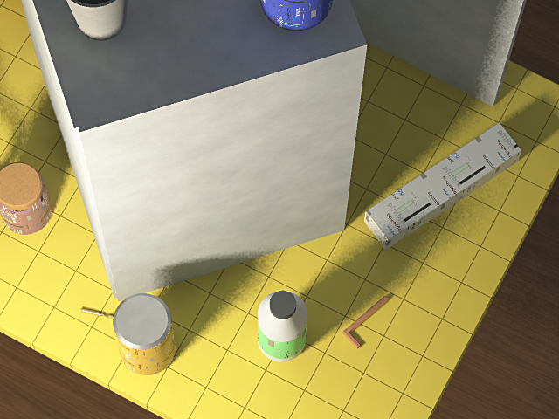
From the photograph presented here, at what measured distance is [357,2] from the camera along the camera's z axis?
2.398 m

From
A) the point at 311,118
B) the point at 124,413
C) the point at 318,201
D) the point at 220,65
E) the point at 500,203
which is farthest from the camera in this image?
the point at 124,413

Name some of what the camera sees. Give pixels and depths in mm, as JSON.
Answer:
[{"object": "can", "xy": [144, 333], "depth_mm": 2234}, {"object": "jar", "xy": [24, 199], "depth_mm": 2310}]

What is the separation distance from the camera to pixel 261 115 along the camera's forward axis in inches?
77.63

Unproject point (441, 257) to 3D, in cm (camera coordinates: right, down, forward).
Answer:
(19.4, 5.8, 239.6)

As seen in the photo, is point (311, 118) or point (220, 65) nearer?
point (220, 65)

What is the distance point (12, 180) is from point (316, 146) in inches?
16.15

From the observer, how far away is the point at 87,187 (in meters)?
2.019

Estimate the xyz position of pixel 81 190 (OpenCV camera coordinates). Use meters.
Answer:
(-0.229, -0.022, 2.312)

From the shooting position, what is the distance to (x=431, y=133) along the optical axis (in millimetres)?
2449

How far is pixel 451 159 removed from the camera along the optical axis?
94.39 inches

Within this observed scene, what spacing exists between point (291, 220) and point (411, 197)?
165mm

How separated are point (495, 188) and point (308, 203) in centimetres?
27.8

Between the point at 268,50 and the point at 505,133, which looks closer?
the point at 268,50

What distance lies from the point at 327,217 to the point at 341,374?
18.5cm

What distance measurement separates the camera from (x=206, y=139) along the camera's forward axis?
78.03 inches

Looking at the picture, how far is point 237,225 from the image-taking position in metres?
2.259

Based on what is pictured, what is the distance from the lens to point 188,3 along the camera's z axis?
6.253 feet
